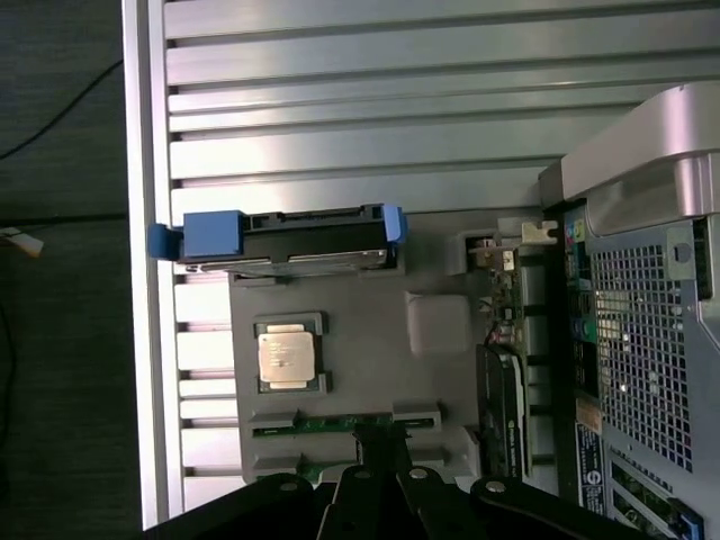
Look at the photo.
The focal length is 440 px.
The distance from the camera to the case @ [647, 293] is 236mm.
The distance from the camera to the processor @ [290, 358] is 340mm.
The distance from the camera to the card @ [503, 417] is 275mm.
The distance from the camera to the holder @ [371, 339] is 351mm.
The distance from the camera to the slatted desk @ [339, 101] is 367mm.
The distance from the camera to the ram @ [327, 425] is 336mm.
